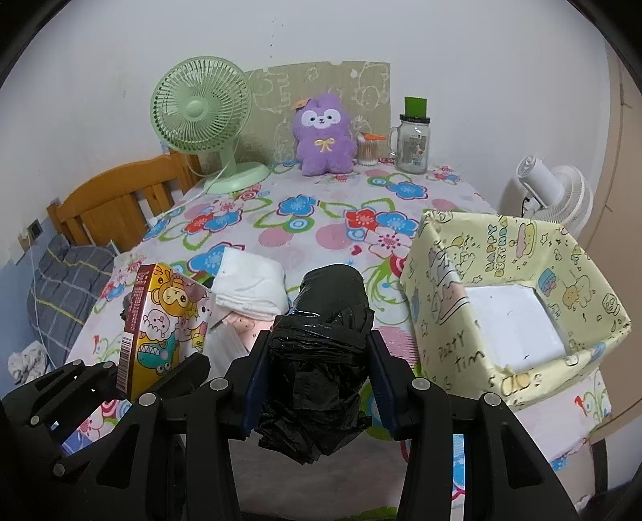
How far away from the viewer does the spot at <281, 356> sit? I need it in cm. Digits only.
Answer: 10.2
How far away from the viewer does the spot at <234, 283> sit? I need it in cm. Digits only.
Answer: 22.5
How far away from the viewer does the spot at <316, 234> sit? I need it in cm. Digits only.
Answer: 35.2
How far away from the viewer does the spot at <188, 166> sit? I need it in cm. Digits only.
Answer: 59.5
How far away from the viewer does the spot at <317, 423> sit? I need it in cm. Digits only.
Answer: 9.0
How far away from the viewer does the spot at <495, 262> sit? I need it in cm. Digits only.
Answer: 20.9
